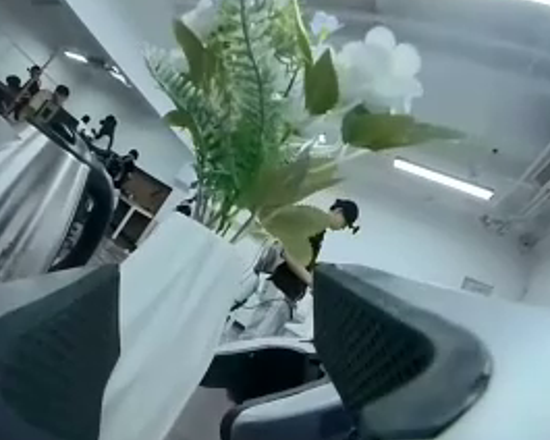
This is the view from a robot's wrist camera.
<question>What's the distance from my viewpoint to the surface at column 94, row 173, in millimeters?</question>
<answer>320 mm</answer>
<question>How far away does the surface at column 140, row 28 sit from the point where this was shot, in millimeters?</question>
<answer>3143 mm</answer>
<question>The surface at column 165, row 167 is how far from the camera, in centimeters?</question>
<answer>524.8 cm</answer>
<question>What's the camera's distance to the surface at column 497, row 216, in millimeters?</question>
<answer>4305 mm</answer>
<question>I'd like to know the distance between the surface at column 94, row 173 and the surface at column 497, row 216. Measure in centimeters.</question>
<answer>523.6 cm</answer>
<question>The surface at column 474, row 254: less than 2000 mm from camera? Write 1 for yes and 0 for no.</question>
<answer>0</answer>
